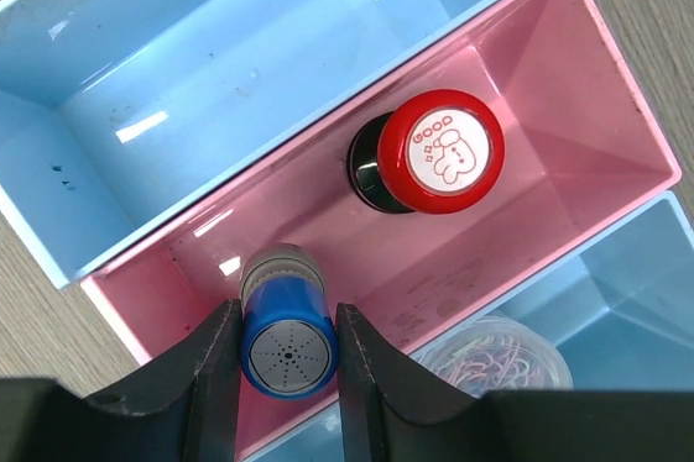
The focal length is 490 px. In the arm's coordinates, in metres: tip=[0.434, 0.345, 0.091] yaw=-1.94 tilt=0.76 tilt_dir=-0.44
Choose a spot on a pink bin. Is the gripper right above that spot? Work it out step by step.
Pink bin: pixel (590, 156)
Going straight down, the gripper lands at: (290, 312)
Error right in the image: about 0.109 m
Error up in the image: about 0.052 m
Image right, in the arm's axes = (cos(yaw), sin(yaw)) = (cos(-1.94), sin(-1.94)) = (-0.361, -0.933)
Image up, in the arm's axes = (-sin(yaw), cos(yaw)) = (0.933, -0.361)
Move = error right * image right + error up * image up = 0.109 * (-0.361, -0.933) + 0.052 * (0.933, -0.361) = (0.009, -0.120) m
New position = tip + move = (0.434, 0.345) + (0.009, -0.120) = (0.443, 0.225) m
Distance to move = sqrt(0.009^2 + (-0.120)^2) = 0.120 m
Lined up (within 0.02 m)? 0.120 >= 0.02, so no
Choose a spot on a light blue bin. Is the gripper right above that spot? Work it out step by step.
Light blue bin: pixel (118, 87)
Going straight down, the gripper lands at: (290, 312)
Error right in the image: about -0.068 m
Error up in the image: about 0.080 m
Image right, in the arm's axes = (cos(yaw), sin(yaw)) = (cos(-1.94), sin(-1.94)) = (-0.361, -0.933)
Image up, in the arm's axes = (-sin(yaw), cos(yaw)) = (0.933, -0.361)
Move = error right * image right + error up * image up = -0.068 * (-0.361, -0.933) + 0.080 * (0.933, -0.361) = (0.099, 0.035) m
New position = tip + move = (0.434, 0.345) + (0.099, 0.035) = (0.533, 0.380) m
Distance to move = sqrt(0.099^2 + 0.035^2) = 0.105 m
Lined up (within 0.02 m)? 0.105 >= 0.02, so no
